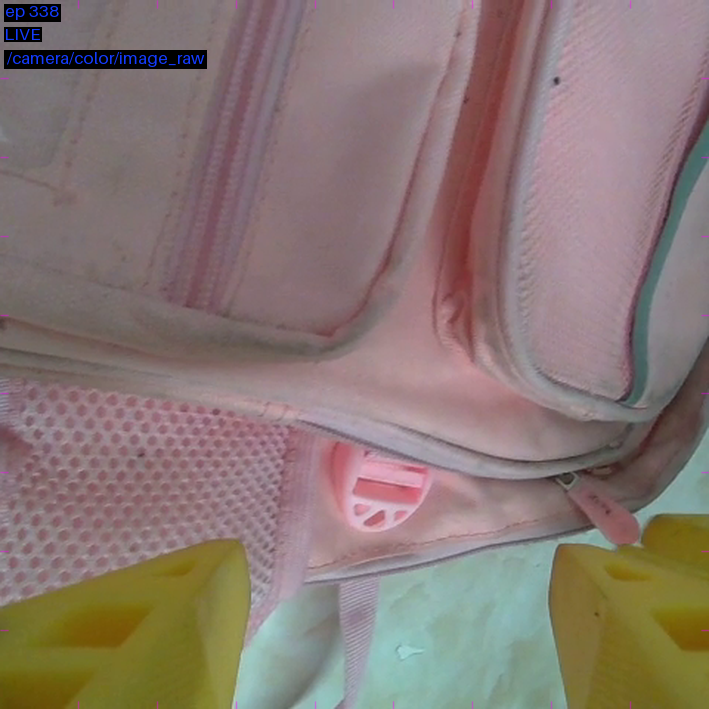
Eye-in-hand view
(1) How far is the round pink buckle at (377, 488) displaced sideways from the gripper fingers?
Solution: 0.7 cm left
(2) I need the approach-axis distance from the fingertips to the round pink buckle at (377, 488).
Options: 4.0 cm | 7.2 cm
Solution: 7.2 cm
